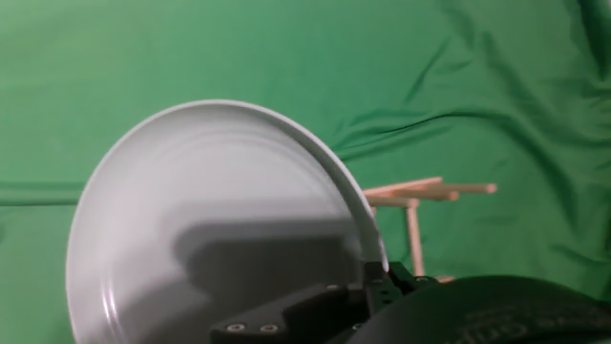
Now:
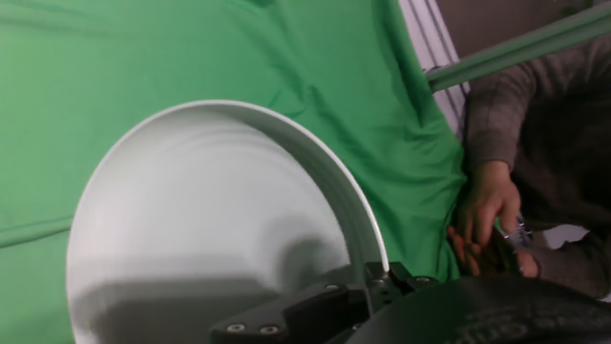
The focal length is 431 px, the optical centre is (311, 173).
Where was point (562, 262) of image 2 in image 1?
out of view
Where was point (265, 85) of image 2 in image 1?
[434, 32]
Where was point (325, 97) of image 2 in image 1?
[498, 45]
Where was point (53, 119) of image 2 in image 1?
[237, 70]
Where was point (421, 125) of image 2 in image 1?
[602, 78]
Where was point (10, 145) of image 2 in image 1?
[201, 95]
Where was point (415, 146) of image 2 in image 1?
[594, 103]
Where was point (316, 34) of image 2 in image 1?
out of view
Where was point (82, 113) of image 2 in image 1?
[261, 63]
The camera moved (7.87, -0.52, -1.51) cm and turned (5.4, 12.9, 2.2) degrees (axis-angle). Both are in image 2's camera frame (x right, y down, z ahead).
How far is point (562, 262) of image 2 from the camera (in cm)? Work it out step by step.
Same point in image 1: out of view, so can't triangulate
Estimated depth ≈ 84.3 cm
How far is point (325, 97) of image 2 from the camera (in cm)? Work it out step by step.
Same point in image 1: (498, 45)
Lens distortion: small
With the camera's turn undone = (498, 45) rotated by (-5.4, -12.9, -2.2) degrees = (385, 90)
Disparity in x = 385 - 325 = 60 px
Pixels from centre = 385 - 311 = 74 px
Depth = (focal length * move right - pixels from centre * move ahead) / disparity = (431 * 7.87 - 74 * (-1.51)) / 60 = (3391.97 - (-111.74)) / 60 = 3503.71 / 60 = 58.4 cm
